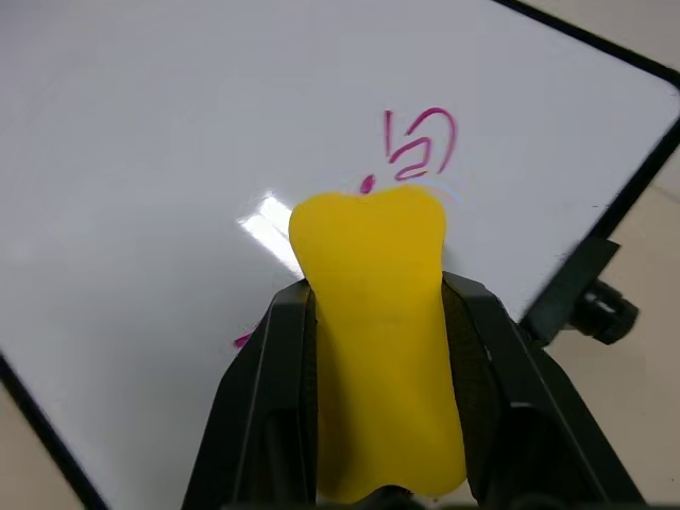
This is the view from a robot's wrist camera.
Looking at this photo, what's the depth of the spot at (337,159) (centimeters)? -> 12.8 cm
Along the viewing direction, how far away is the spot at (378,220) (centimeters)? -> 9.6 cm
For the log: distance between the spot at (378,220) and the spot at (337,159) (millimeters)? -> 40 mm
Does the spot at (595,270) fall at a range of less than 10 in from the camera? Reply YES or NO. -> YES
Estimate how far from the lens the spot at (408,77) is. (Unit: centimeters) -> 13.3 cm
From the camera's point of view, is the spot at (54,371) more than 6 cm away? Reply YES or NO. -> YES
